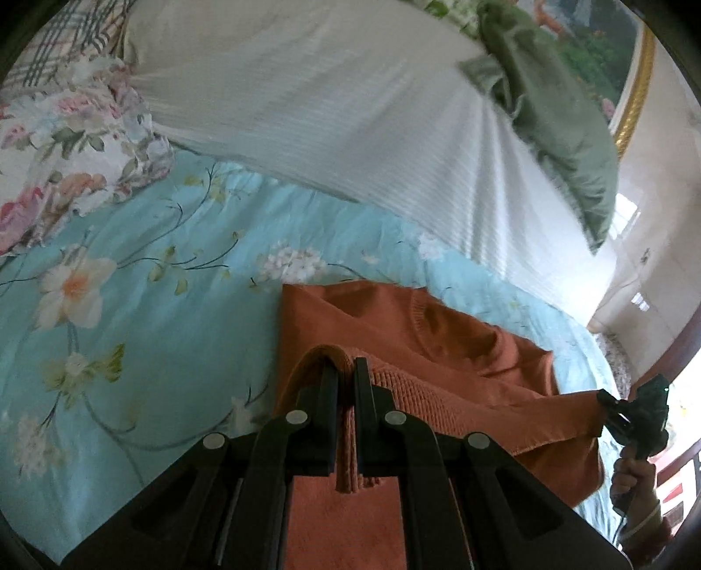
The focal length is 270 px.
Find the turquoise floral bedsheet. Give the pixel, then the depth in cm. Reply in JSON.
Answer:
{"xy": [145, 281], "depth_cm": 20.1}

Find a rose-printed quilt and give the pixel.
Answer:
(66, 145)

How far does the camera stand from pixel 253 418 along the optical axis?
17.8 cm

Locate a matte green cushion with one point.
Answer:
[548,119]

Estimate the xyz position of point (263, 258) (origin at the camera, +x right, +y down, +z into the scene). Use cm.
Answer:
(-8.7, -3.8, 27.9)

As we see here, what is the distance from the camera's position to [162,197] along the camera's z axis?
262mm

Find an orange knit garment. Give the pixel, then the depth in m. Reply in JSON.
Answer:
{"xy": [443, 347], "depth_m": 0.320}

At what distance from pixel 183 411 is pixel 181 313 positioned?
86 millimetres

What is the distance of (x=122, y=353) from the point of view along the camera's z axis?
0.157m

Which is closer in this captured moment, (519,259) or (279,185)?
(279,185)

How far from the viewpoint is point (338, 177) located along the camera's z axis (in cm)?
39.0

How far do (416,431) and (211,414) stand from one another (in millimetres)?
159

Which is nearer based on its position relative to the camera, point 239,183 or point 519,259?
point 239,183

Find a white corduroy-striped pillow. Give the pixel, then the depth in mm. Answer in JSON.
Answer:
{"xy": [333, 101], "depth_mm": 306}

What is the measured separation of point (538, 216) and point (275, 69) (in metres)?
0.550

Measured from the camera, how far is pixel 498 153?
35.7 cm

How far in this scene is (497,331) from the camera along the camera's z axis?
345 mm

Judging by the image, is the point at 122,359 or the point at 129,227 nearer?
the point at 122,359

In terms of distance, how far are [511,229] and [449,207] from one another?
159 millimetres

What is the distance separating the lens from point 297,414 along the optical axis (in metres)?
0.081

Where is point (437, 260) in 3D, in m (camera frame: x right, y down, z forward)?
(0.156, -0.058, 0.436)

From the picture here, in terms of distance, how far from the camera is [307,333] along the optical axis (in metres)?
0.226
